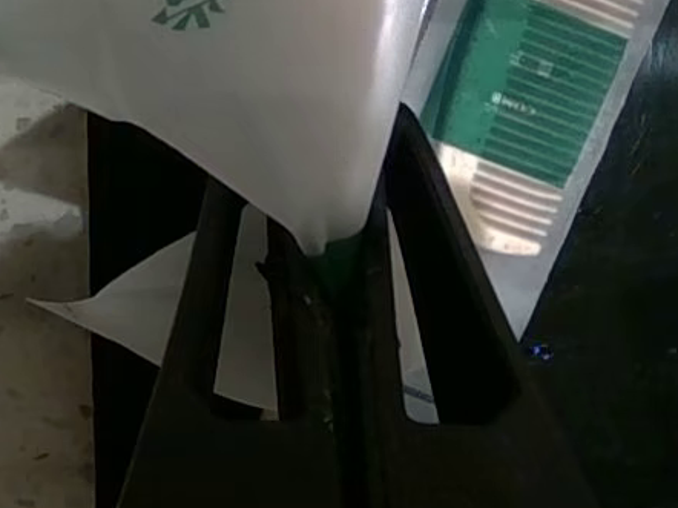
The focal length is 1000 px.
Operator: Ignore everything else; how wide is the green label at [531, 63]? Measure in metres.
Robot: 0.028 m.
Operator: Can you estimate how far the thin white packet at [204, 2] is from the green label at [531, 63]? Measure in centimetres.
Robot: 9.3 cm.
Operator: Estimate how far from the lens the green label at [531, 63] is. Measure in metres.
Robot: 0.174 m.
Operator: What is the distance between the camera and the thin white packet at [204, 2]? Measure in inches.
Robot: 3.9 in.
